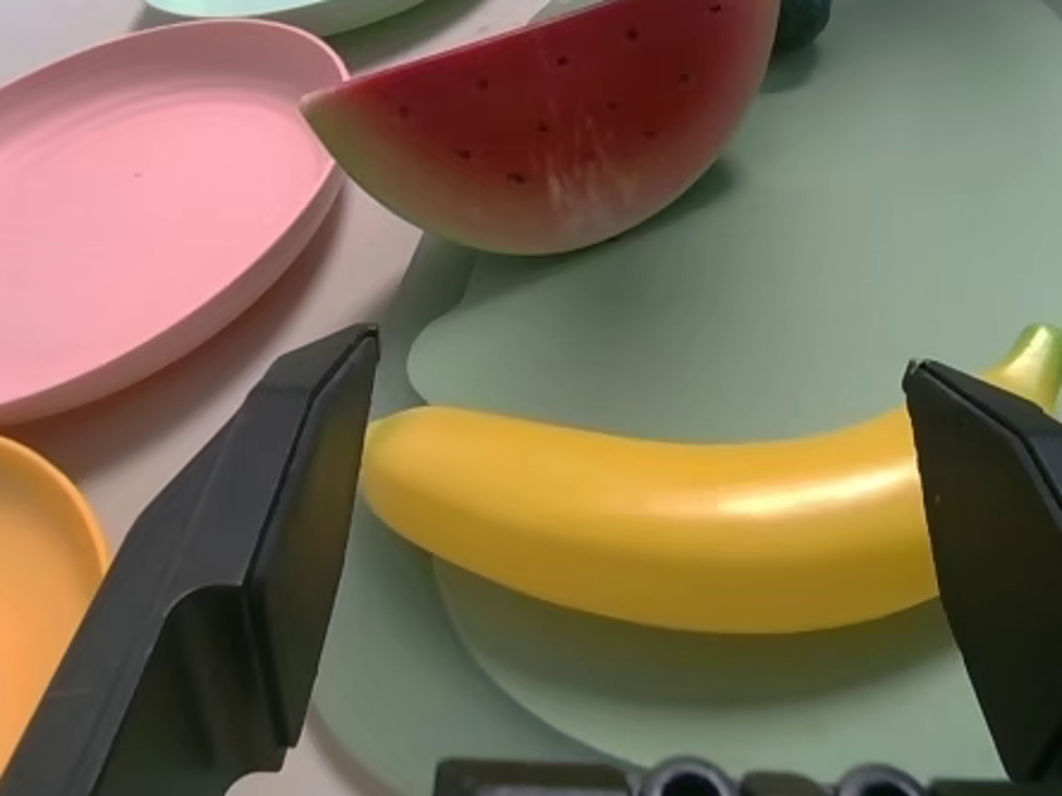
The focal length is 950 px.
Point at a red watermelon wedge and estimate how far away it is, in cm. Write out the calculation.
Position in the image: (529, 142)
Edge pixels: (372, 193), (764, 68)
Apparent size = sqrt((764 - 372)^2 + (193 - 68)^2) = 411 px
Physical size: about 11.0 cm
Depth = focal length * physical size / apparent size = 950 * 11.0 / 411 = 25.4 cm
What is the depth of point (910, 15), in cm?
31.7
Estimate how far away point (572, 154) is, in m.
0.245
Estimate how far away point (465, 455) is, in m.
0.198
